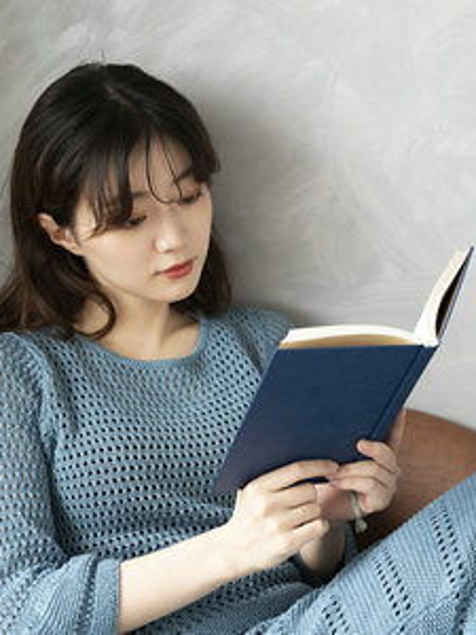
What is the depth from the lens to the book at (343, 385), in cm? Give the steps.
Opposite edges: (211, 492), (472, 248)
Physical size across the line of sight ≈ 30.3 cm
Apparent size = √((472 - 211)² + (492 - 248)²) = 357 px
Focal length ≈ 1220 px
Distance from the camera = focal length × physical size / apparent size = 1220 × 30.3 / 357 = 103.5 cm
